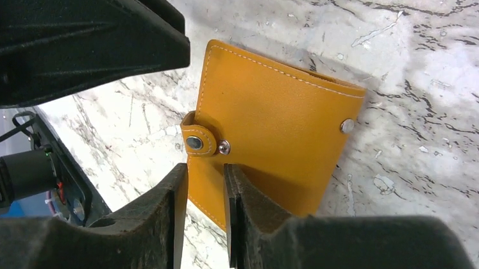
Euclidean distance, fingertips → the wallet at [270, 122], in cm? Around 4.4 centimetres to the wallet at [270, 122].
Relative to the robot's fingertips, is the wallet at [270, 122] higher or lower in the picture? The wallet at [270, 122] is higher in the picture.
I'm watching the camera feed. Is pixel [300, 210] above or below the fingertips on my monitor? In the 2D image, pixel [300, 210] is below the fingertips.
